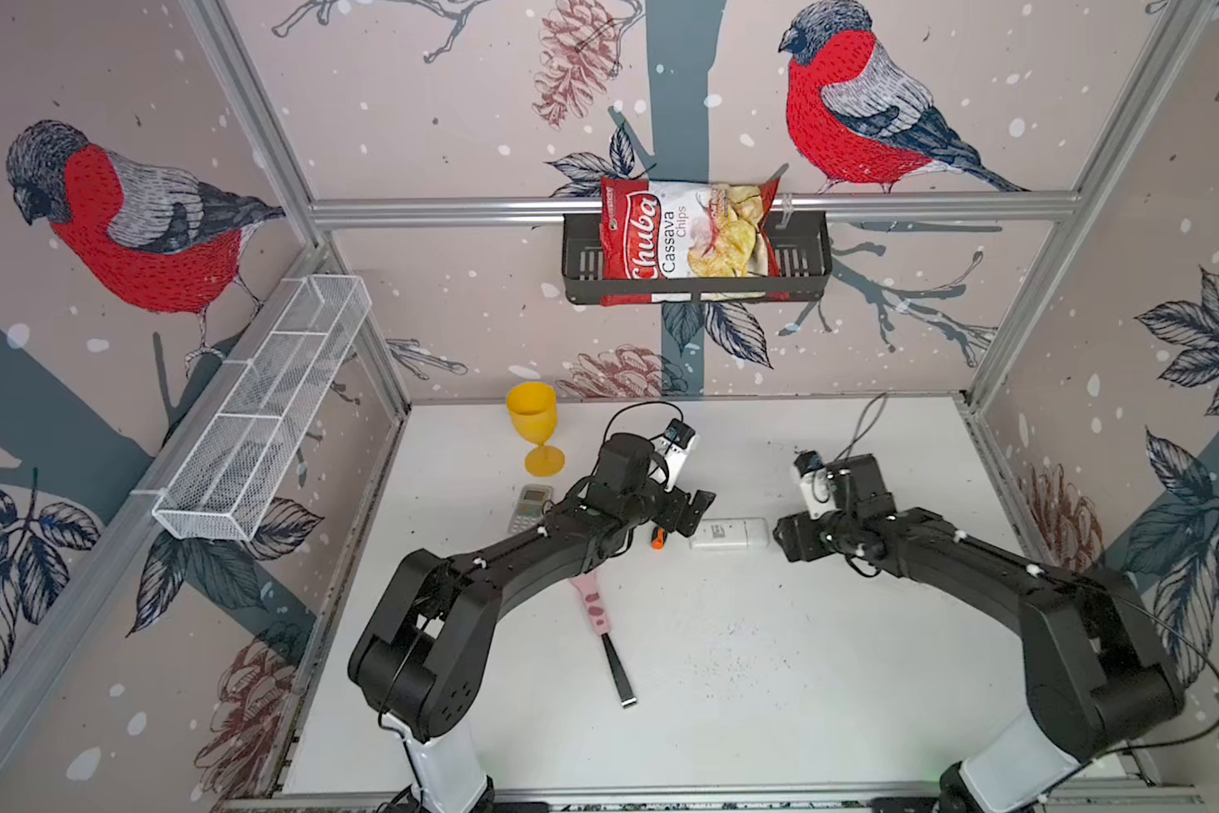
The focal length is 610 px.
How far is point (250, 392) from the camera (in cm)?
78.8
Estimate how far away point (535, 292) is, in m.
1.089
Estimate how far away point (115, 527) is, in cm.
61.8
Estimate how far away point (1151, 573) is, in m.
0.836
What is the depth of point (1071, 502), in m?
0.998
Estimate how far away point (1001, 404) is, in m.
1.250
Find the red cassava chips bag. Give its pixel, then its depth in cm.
(651, 226), 88.4 cm
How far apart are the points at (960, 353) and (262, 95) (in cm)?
123.1
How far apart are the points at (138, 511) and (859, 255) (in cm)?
105.6
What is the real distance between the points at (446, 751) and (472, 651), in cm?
14.9
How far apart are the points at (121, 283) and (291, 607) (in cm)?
49.6
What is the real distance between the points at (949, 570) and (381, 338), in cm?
104.7
